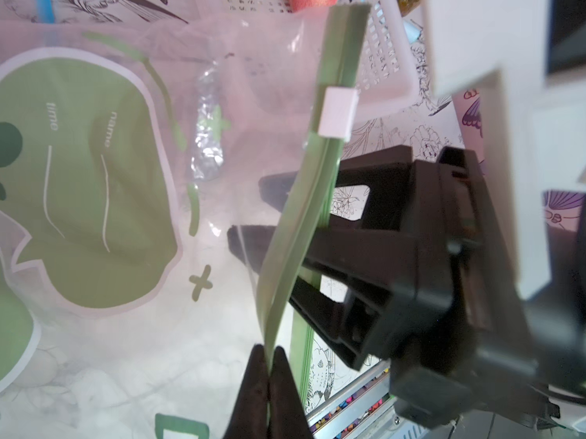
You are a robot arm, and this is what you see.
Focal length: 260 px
Q: Pixel column 150, row 425 and pixel column 410, row 302: which of them is farther from the lens? Reply in plain English.
A: As for pixel column 150, row 425 and pixel column 410, row 302, the farther away is pixel column 150, row 425.
Q: Pixel column 142, row 340 and pixel column 475, row 348: which of them is farther from the lens? Reply in plain English.
A: As for pixel column 142, row 340 and pixel column 475, row 348, the farther away is pixel column 142, row 340.
Q: Pixel column 399, row 206 and pixel column 217, row 398: which of them is farther from the lens? Reply in plain English.
A: As for pixel column 399, row 206 and pixel column 217, row 398, the farther away is pixel column 217, row 398.
Q: the depth at pixel column 354, row 346? Give it in millimetres. A rough figure will do. Reply in plain English.
A: Along the camera's viewing axis, pixel column 354, row 346 is 112 mm out.
Q: Distance, pixel column 217, row 398 to pixel column 399, row 206? Give it in millimetres. A rough figure will do. Reply in plain English.
A: The vector from pixel column 217, row 398 to pixel column 399, row 206 has a length of 268 mm.
Q: Distance, pixel column 354, row 346 to pixel column 410, row 302? Give it in millimetres. A rough figure will do. Reply in plain English.
A: The straight-line distance between pixel column 354, row 346 and pixel column 410, row 302 is 41 mm.
